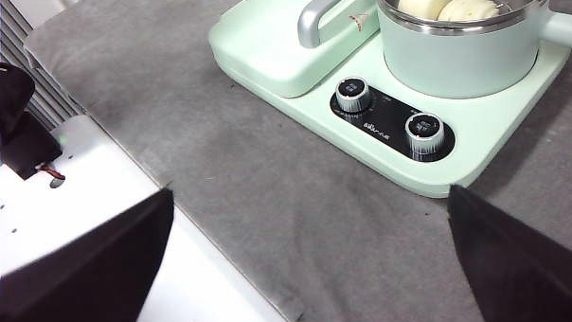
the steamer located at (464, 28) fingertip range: 28 centimetres
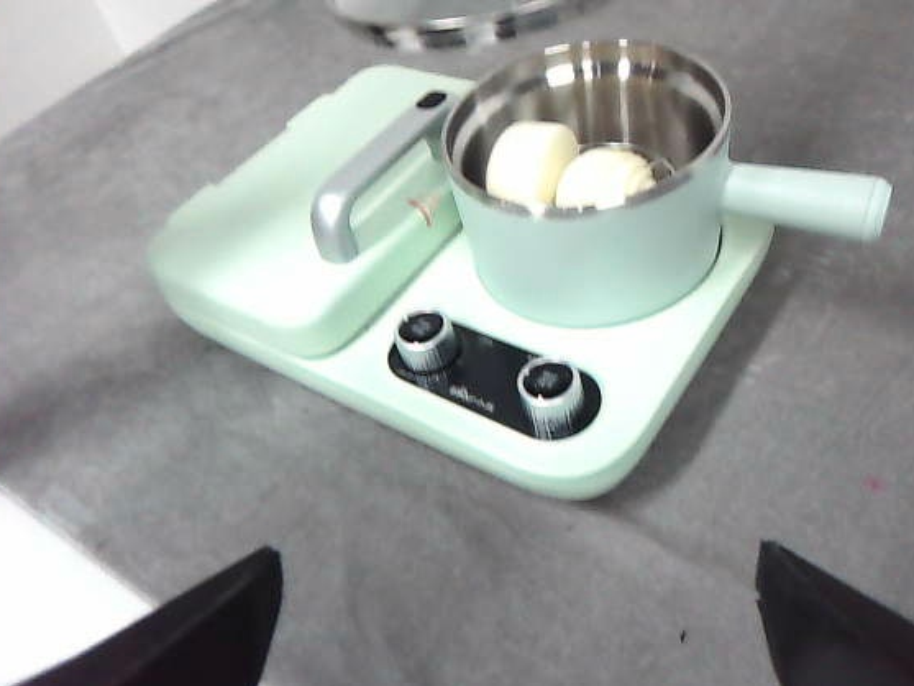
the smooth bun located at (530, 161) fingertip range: 34 centimetres
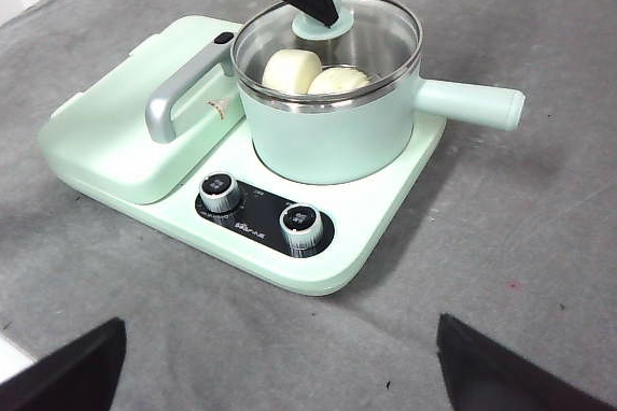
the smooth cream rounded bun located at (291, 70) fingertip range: 34 centimetres
